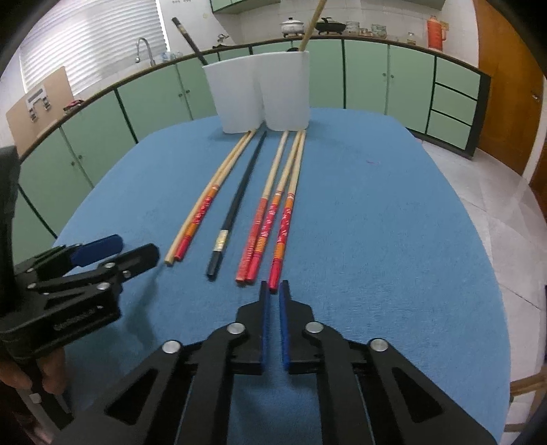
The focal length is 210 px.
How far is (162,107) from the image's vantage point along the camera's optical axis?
1.15m

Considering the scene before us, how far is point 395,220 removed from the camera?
0.496ft

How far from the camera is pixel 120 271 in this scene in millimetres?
105

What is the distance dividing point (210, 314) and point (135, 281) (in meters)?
0.08

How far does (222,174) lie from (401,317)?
8.19 inches

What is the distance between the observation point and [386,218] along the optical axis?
154 millimetres

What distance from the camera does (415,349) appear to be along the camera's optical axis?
8.7cm

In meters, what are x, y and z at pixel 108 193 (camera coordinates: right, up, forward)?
(-0.268, 0.064, 0.261)

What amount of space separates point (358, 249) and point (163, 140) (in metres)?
0.42

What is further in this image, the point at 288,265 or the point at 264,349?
the point at 288,265

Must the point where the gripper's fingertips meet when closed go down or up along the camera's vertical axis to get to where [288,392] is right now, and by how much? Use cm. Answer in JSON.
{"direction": "down", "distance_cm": 4.7}

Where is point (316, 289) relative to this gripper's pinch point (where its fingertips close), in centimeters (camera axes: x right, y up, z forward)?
(2.5, 0.2, -0.4)

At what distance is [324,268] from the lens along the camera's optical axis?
13.3 centimetres

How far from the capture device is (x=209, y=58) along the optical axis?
1.22m

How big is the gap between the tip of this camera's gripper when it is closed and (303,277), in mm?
20

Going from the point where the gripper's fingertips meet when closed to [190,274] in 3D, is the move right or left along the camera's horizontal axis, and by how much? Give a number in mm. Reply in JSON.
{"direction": "left", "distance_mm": 62}

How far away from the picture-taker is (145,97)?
1001 mm

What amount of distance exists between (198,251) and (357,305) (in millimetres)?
121

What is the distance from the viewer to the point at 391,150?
0.23 metres

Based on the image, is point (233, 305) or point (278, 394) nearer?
point (278, 394)

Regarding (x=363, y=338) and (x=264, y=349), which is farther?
(x=363, y=338)

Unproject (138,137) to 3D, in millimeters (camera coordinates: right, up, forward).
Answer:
(-923, 650, 1110)

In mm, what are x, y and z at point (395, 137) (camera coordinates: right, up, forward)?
(183, 142, 252)

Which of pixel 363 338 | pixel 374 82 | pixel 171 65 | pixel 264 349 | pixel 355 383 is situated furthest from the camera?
pixel 374 82

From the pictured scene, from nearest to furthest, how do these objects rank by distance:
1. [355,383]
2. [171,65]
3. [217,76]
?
[355,383], [217,76], [171,65]

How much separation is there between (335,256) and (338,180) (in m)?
0.09

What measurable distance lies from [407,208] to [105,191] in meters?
0.42
